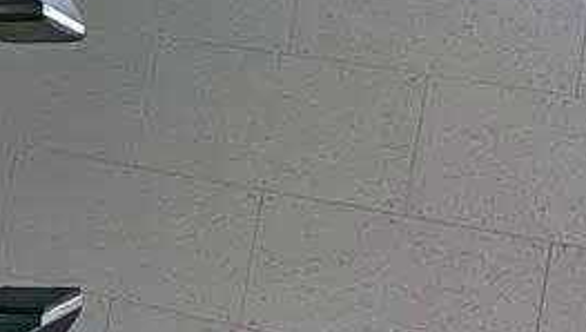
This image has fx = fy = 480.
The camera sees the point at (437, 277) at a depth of 97 cm.
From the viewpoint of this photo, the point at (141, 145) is 107 cm away.
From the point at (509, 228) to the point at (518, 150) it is 16 cm.
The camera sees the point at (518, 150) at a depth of 96 cm.
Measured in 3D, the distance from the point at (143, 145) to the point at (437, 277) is 68 cm.
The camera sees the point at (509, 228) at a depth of 96 cm.
